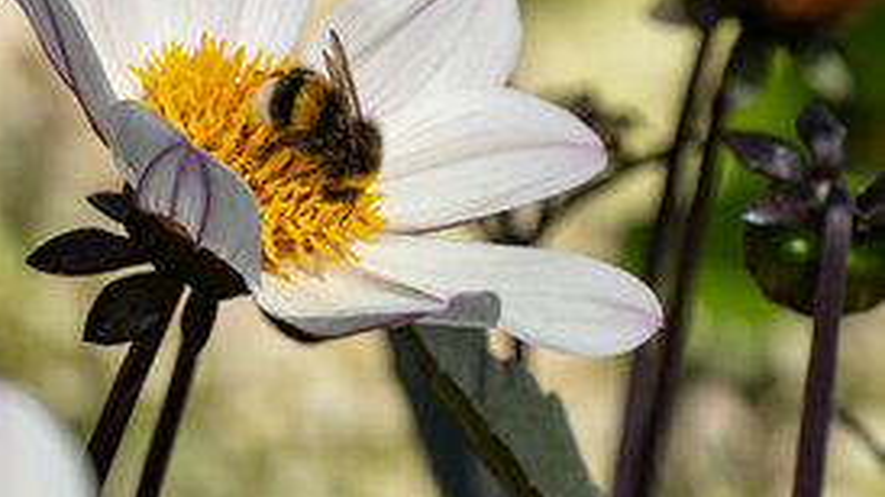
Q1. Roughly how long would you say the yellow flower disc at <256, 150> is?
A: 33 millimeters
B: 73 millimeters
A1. A: 33 millimeters

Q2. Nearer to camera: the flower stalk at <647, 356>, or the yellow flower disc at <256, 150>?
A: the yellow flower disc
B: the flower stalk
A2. A: the yellow flower disc

